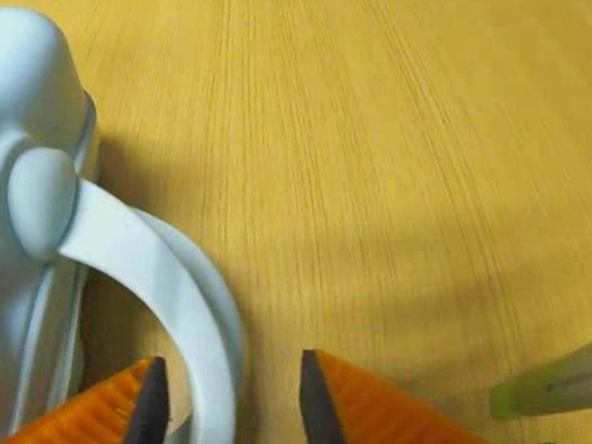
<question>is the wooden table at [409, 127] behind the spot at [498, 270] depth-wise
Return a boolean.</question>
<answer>true</answer>
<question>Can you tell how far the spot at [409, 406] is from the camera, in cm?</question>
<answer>about 11.4 cm</answer>
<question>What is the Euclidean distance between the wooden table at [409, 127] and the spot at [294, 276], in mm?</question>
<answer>about 134 mm</answer>
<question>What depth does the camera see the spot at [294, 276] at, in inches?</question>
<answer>about 9.1 in</answer>
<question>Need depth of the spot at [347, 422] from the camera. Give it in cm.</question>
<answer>about 10.7 cm</answer>
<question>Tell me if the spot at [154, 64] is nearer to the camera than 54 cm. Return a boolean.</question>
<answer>true</answer>
